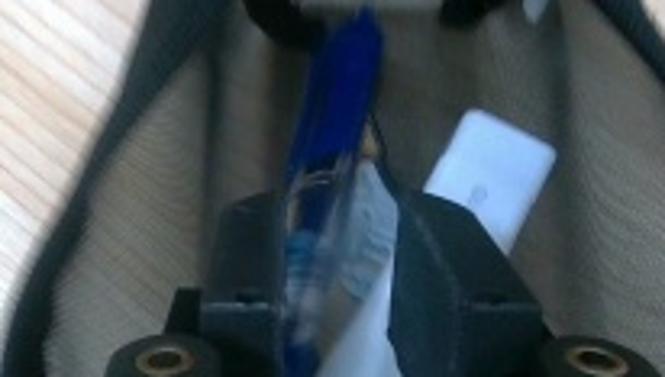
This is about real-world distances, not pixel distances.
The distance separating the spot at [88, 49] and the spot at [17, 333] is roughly 7.6 centimetres.
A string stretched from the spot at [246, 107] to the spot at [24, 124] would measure 5.8 centimetres.
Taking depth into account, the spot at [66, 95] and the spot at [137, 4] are 3.1 centimetres apart.
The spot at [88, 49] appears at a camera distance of 18.2 centimetres.
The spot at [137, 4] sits 18.6 centimetres from the camera.
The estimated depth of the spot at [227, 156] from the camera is 17.2 centimetres.
